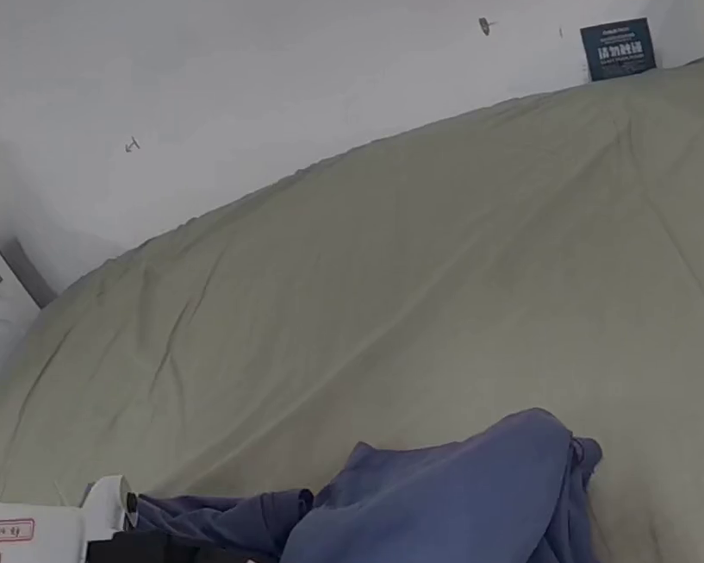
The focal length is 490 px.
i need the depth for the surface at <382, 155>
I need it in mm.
About 1009mm.
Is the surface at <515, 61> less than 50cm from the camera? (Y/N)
N.
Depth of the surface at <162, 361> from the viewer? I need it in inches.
About 24.5in.
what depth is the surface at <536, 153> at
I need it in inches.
About 26.7in.
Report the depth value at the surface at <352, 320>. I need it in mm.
About 492mm.
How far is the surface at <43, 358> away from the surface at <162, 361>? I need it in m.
About 0.552m.
